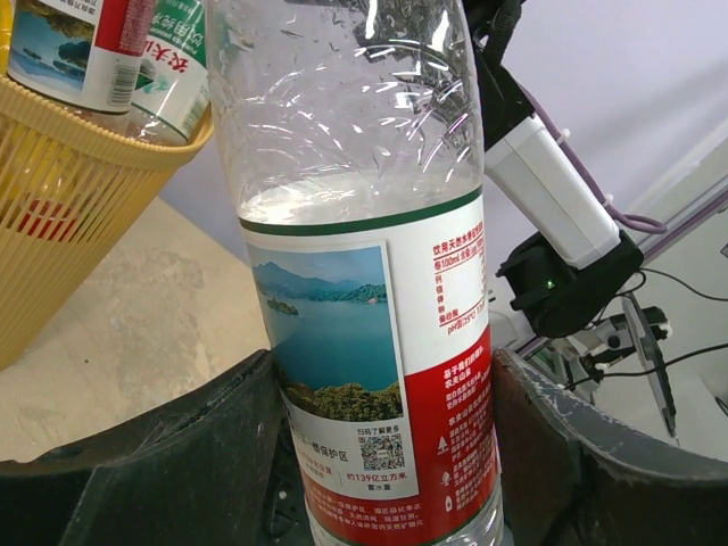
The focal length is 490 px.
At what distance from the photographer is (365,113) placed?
0.100m

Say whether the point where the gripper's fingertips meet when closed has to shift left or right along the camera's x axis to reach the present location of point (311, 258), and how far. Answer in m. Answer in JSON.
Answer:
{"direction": "left", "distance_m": 0.018}

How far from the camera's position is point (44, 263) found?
0.362 m

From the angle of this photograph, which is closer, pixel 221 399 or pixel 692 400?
pixel 221 399

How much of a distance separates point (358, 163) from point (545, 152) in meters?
0.291

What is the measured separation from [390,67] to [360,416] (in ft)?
0.252

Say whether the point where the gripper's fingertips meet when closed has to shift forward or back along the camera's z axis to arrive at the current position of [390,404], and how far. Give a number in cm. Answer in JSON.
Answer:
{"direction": "back", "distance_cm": 3.6}

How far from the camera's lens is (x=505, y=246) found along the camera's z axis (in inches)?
31.47

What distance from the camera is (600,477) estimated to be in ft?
0.200

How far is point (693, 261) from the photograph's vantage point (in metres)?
1.951

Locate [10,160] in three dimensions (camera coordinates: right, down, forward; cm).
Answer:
(-20.0, -6.4, 29.9)

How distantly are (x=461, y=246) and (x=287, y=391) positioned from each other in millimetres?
58

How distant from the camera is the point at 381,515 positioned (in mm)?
124

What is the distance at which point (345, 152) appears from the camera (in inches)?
4.00

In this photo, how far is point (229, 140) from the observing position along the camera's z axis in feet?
0.361

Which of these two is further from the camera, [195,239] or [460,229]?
[195,239]

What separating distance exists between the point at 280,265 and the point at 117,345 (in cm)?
52.5

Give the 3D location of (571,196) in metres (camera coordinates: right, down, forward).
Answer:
(0.169, -0.063, 0.385)

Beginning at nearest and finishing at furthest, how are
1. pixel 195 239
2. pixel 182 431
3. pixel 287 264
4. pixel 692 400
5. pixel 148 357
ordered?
pixel 182 431
pixel 287 264
pixel 148 357
pixel 195 239
pixel 692 400

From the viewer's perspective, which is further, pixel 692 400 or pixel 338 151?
pixel 692 400

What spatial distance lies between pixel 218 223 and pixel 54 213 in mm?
493

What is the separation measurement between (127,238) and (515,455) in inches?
26.55

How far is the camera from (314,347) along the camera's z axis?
113 mm

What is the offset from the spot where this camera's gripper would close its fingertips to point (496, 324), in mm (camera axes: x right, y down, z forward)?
(127, 27, 338)

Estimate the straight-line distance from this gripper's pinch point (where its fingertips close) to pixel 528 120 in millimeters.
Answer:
249

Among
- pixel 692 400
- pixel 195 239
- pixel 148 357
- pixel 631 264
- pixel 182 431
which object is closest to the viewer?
pixel 182 431

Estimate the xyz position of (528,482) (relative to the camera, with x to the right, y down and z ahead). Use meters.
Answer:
(0.033, 0.043, 0.096)
